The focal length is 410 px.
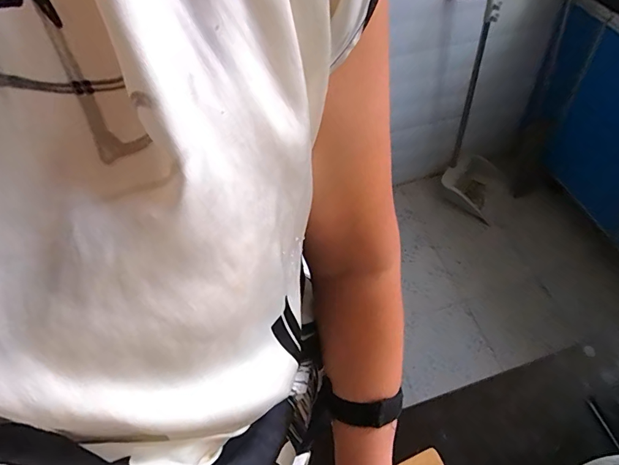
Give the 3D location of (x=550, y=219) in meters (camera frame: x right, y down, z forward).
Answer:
(0.938, -0.052, 1.482)

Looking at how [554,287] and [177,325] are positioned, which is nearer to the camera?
[177,325]

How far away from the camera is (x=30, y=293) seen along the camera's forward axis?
0.13 metres

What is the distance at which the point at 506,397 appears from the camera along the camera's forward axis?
475 millimetres

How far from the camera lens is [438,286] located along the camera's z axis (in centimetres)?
137.5

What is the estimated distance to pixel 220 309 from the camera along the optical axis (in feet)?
0.51

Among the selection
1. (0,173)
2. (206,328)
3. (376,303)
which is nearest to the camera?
(0,173)

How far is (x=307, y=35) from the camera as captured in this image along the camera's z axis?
16.4 centimetres

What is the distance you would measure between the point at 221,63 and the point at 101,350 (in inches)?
3.88

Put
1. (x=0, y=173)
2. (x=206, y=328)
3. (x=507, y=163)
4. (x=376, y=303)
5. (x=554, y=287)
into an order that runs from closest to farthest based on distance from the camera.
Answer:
(x=0, y=173), (x=206, y=328), (x=376, y=303), (x=554, y=287), (x=507, y=163)

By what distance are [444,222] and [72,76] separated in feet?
4.89

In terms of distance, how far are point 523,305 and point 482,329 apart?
0.564 feet

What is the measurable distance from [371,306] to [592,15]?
50.25 inches

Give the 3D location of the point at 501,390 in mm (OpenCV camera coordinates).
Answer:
(241, 199, 481)

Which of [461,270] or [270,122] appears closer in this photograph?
[270,122]

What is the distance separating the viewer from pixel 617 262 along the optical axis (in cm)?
130.5

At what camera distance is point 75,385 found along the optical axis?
13.5 cm

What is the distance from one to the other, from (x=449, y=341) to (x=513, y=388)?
84.0 cm

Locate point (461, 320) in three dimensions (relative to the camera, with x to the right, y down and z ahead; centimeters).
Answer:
(51.0, 29.4, 129.6)

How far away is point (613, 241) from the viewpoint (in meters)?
1.39

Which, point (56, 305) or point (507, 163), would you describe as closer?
point (56, 305)

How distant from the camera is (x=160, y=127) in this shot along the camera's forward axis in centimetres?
12.2
